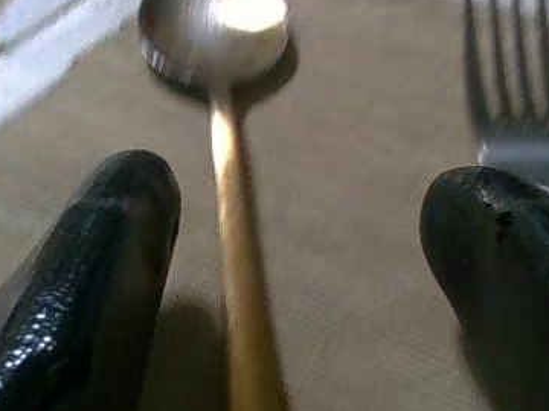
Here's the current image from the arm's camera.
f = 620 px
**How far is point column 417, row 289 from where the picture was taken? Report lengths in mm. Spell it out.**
One hundred thirteen millimetres

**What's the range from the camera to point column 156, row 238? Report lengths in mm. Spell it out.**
Ninety-four millimetres

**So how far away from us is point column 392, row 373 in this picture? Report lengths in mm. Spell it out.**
One hundred two millimetres

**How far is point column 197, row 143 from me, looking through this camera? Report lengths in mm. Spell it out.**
One hundred thirty-eight millimetres

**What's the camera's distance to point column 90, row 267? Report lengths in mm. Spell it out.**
Seventy millimetres

